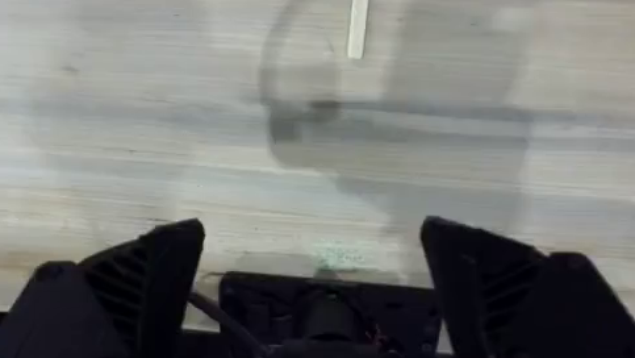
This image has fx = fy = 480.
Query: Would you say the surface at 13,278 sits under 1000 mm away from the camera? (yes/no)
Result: yes
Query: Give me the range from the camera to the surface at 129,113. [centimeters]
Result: approx. 38.2 cm
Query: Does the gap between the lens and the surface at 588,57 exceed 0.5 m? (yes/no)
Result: no
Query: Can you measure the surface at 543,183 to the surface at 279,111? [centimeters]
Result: approx. 21.8 cm
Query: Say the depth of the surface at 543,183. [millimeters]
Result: approx. 388 mm
